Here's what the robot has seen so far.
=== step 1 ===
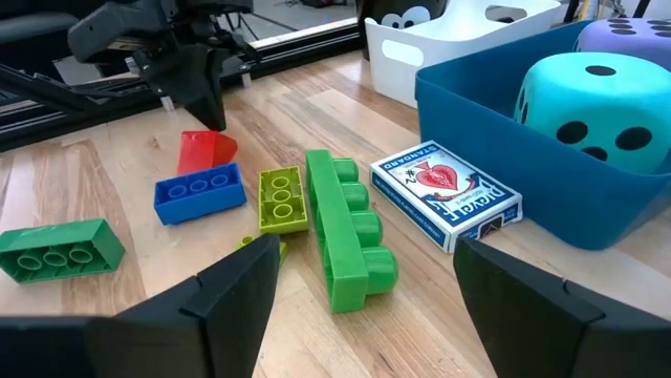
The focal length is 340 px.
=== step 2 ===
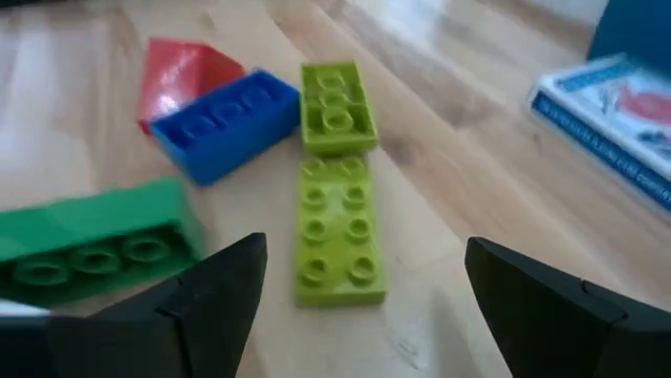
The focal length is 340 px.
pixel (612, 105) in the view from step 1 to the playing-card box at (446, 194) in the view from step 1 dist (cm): 10.9
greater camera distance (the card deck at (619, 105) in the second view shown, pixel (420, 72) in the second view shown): pixel (420, 72) in the second view shown
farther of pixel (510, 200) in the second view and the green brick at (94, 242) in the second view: pixel (510, 200) in the second view
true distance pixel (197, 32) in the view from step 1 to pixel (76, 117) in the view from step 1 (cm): 19.9
